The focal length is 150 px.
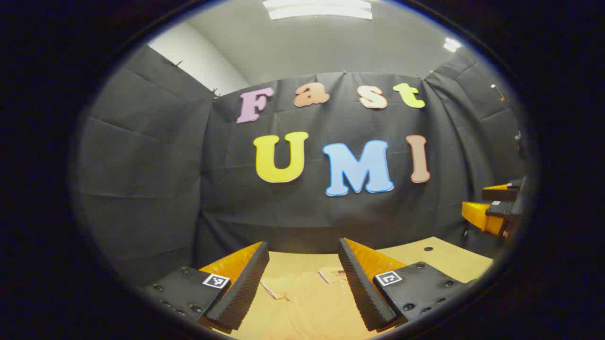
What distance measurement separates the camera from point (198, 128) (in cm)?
98.6

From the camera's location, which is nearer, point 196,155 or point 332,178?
point 332,178

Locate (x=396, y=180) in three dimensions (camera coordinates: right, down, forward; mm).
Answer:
(463, 38, 634)

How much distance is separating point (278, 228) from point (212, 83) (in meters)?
2.05

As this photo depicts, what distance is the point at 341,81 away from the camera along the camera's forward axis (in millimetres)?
805

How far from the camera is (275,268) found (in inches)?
25.24

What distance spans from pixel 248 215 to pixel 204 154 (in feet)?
2.08

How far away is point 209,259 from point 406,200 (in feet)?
4.97

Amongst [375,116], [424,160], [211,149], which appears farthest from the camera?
[211,149]

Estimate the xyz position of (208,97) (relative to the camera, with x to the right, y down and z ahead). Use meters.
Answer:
(-0.874, -0.802, 1.040)

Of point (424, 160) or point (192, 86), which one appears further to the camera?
point (192, 86)

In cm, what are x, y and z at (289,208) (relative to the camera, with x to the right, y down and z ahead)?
(-7.3, 22.3, 82.8)

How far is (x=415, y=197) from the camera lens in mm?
579

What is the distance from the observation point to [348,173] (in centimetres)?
73.8

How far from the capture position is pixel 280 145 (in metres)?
0.88

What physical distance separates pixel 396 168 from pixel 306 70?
7.078 ft

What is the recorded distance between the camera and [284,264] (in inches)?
26.92

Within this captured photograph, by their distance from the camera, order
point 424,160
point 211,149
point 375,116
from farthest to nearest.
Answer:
point 211,149 > point 375,116 > point 424,160

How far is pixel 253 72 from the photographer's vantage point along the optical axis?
74.96 inches

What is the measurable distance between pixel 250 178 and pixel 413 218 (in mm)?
957

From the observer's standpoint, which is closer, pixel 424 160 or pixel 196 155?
pixel 424 160

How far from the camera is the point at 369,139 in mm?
710

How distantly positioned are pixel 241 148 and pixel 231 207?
0.44 metres
